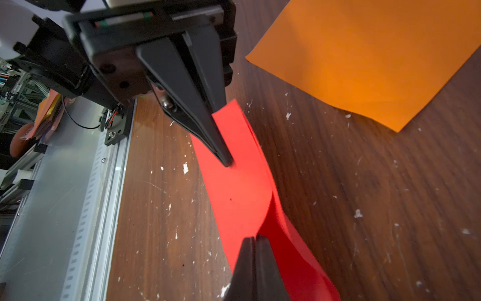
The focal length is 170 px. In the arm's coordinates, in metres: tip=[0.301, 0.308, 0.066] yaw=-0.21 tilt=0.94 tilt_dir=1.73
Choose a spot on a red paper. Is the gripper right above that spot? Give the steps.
Red paper: at (249, 214)
Where the gripper would land: (276, 240)
Error right in the image ≈ 0.001 m
Error up in the image ≈ 0.016 m
Image right, in the arm's axes = (cos(yaw), sin(yaw)) = (cos(-0.21), sin(-0.21)) = (0.978, -0.208)
Image up, in the arm's axes = (-sin(yaw), cos(yaw)) = (0.208, 0.978)
Move = error right * image right + error up * image up = 0.001 * (0.978, -0.208) + 0.016 * (0.208, 0.978) = (0.004, 0.015) m
Goal = tip + move = (0.301, 0.308) + (0.004, 0.015) = (0.305, 0.323) m
Length of the move = sqrt(0.004^2 + 0.015^2) = 0.016 m
Lined up (within 0.02 m)? 0.016 < 0.02, so yes
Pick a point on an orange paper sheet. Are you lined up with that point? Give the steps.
Orange paper sheet: at (373, 55)
Where the gripper would land: (276, 240)
Error right in the image ≈ 0.098 m
Error up in the image ≈ 0.140 m
Image right, in the arm's axes = (cos(yaw), sin(yaw)) = (cos(-0.21), sin(-0.21)) = (0.978, -0.208)
Image up, in the arm's axes = (-sin(yaw), cos(yaw)) = (0.208, 0.978)
Move = error right * image right + error up * image up = 0.098 * (0.978, -0.208) + 0.140 * (0.208, 0.978) = (0.125, 0.117) m
Goal = tip + move = (0.301, 0.308) + (0.125, 0.117) = (0.426, 0.425) m
Length of the move = sqrt(0.125^2 + 0.117^2) = 0.171 m
Lined up (within 0.02 m)? 0.171 >= 0.02, so no
